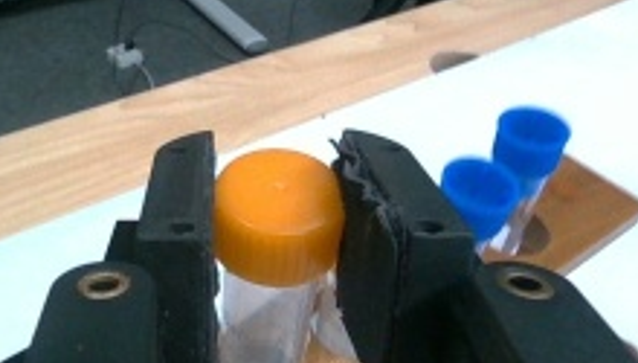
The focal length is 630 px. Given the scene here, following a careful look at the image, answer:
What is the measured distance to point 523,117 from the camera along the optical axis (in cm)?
16.5

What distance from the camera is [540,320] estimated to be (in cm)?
6.9

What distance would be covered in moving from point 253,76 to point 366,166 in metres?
0.34

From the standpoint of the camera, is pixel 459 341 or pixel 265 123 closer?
pixel 459 341

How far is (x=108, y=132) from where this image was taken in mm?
357

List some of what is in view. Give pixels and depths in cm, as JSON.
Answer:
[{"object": "orange-capped tube", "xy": [271, 283], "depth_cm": 9.0}]

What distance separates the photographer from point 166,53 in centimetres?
156.2

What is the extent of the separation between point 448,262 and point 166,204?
1.38 inches

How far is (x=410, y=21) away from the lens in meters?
0.52

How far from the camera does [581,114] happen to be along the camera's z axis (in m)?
0.41

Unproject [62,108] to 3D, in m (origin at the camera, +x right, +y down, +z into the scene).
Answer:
(-0.571, -0.161, 1.332)

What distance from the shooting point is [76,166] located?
0.33 meters

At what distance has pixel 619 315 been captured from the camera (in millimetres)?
289

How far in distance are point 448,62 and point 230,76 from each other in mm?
162

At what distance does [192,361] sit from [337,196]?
3.2 centimetres

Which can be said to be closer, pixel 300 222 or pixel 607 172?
pixel 300 222

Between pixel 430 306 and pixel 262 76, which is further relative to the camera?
pixel 262 76

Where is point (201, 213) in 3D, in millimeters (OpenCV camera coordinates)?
(-15, 4, 78)
